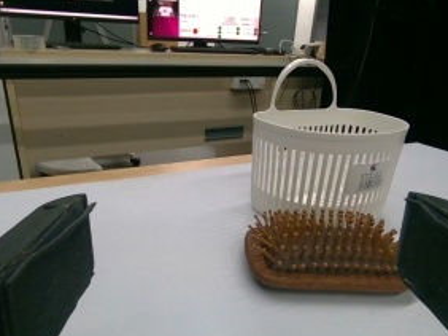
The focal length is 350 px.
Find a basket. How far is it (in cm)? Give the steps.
Pixel: (326, 150)
Edges: (254, 133), (403, 141)
Size in pixels = √((403 − 254)² + (141 − 133)²) = 149 px
Physical size ≈ 13.8 cm
Distance = focal length × physical size / size in pixels = 350 × 13.8 / 149 = 32.4 cm
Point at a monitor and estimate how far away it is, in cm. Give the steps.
Pixel: (197, 19)
Edges: (148, 21), (259, 21)
Size in pixels = 259 − 148 = 111 px
Physical size ≈ 58.9 cm
Distance = focal length × physical size / size in pixels = 350 × 58.9 / 111 = 185.7 cm
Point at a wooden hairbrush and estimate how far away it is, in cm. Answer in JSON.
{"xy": [329, 252], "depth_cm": 26.2}
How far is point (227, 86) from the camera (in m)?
1.573
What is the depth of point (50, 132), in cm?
135.4
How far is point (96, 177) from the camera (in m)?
0.505
